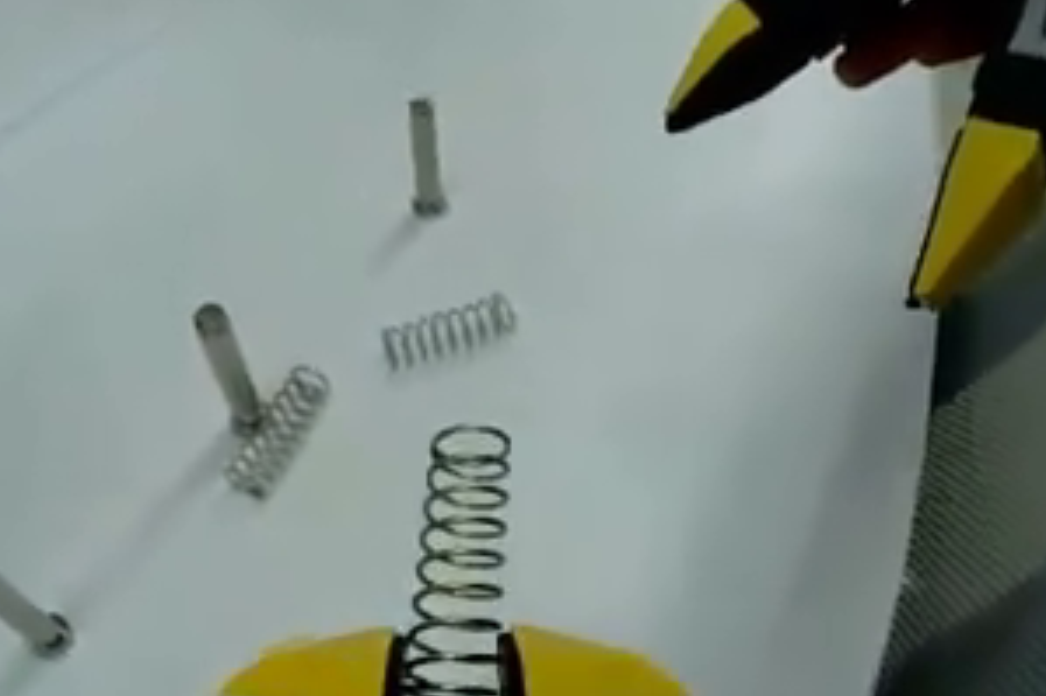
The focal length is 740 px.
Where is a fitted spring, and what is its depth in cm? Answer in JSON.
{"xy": [477, 323], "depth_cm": 29.6}
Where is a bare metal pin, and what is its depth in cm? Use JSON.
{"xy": [43, 631], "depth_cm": 19.2}
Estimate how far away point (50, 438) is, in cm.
26.4
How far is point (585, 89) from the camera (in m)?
0.431
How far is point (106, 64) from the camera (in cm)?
50.2
